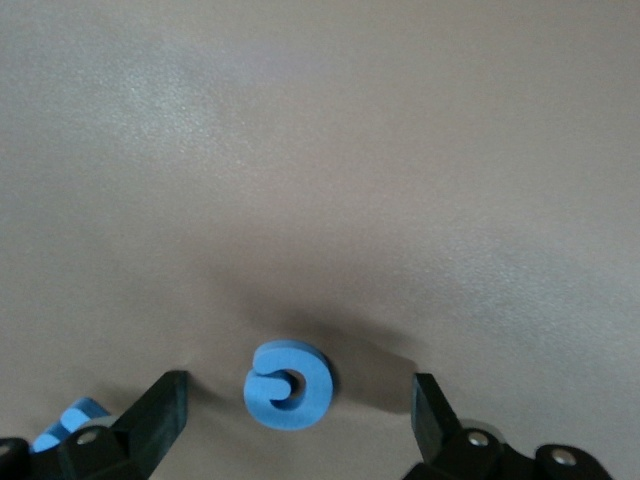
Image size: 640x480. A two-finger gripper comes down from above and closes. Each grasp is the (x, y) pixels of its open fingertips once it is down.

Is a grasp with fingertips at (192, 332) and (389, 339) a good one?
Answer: No

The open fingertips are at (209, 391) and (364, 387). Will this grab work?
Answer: Yes

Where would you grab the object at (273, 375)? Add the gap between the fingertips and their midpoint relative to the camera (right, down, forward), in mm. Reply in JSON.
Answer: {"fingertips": [[215, 377], [358, 388]], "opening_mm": 53, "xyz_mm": [-13, 52, 143]}

